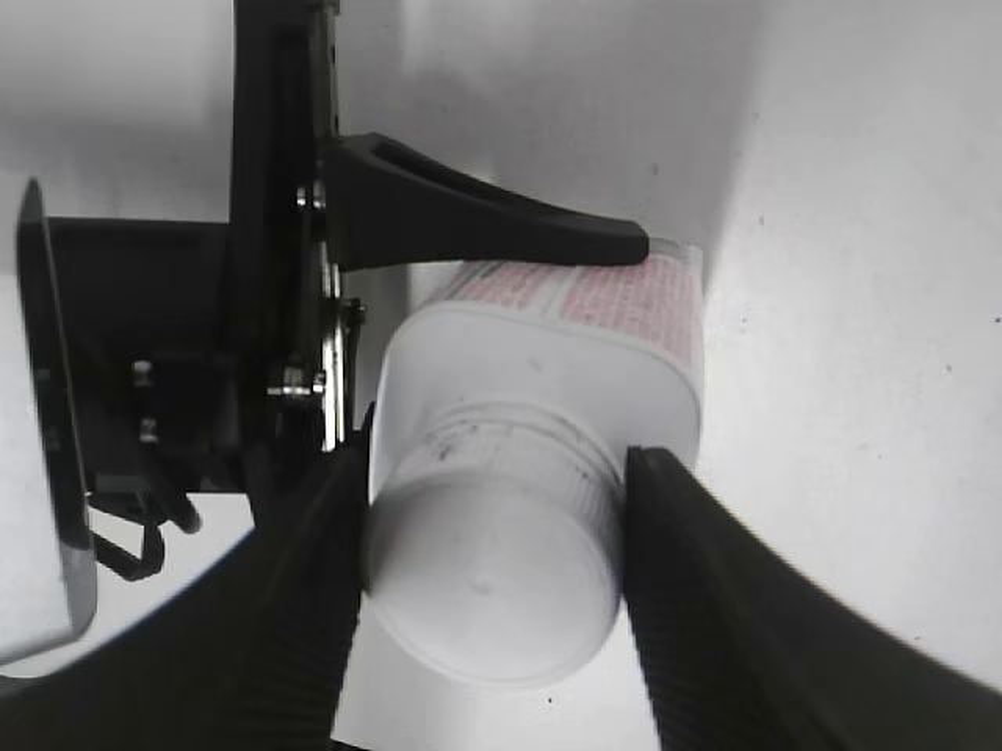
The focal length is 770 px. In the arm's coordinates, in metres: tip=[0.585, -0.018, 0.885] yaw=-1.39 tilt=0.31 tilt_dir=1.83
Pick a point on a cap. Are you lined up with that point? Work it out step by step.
Cap: pixel (487, 584)
Going straight down, the gripper lands at: (497, 507)
Error right in the image ≈ 0.003 m
Error up in the image ≈ -0.001 m
Image right, in the arm's axes = (cos(yaw), sin(yaw)) = (cos(-1.39), sin(-1.39)) = (0.180, -0.984)
Image up, in the arm's axes = (-sin(yaw), cos(yaw)) = (0.984, 0.180)
Move = error right × image right + error up × image up = 0.003 × (0.180, -0.984) + (-0.001) × (0.984, 0.180) = (0.000, -0.003) m
Target = tip + move = (0.585, -0.018) + (0.000, -0.003) = (0.585, -0.021) m
Distance to move = √(0.000² + (-0.003)²) = 0.003 m
Lined up (within 0.02 m)? 0.003 < 0.02, so yes
